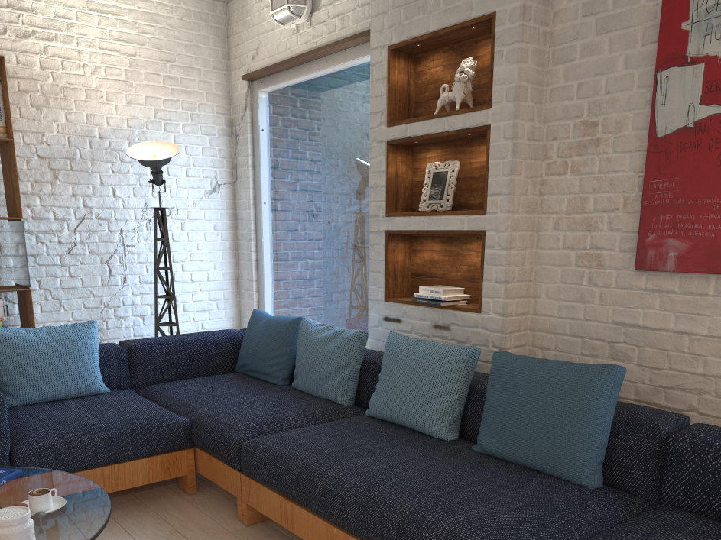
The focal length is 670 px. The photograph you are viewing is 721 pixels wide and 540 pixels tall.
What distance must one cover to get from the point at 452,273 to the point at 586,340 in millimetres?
835

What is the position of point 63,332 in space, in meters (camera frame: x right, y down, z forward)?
(-1.51, 0.32, 3.38)

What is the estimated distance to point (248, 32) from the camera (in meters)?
4.93

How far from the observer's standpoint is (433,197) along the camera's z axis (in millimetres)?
3421

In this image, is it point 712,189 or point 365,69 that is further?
point 365,69

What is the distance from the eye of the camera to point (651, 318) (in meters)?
2.64

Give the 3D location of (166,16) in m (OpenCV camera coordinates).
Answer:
(-1.31, -1.67, 4.87)

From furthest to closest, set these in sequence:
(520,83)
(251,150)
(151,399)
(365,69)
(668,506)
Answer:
(251,150) → (365,69) → (151,399) → (520,83) → (668,506)

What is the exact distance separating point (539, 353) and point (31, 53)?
3.52 m

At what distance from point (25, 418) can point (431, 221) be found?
212 centimetres

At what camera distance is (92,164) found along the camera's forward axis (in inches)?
180

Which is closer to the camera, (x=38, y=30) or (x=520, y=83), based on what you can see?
(x=520, y=83)

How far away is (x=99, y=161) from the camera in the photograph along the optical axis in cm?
459

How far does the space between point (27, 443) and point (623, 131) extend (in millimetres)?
2710

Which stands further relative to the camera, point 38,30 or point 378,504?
point 38,30

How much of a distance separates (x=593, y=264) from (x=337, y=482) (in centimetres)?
142

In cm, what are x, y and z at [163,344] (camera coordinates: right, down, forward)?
(-114, 43, 384)

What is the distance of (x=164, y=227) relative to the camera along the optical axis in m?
4.48

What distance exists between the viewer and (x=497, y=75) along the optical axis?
302cm

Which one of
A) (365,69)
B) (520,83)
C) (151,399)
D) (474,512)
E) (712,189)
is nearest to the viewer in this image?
(474,512)

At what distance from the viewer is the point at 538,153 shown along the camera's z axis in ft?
9.99

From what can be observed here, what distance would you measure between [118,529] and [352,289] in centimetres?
210

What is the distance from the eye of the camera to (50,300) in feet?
14.4
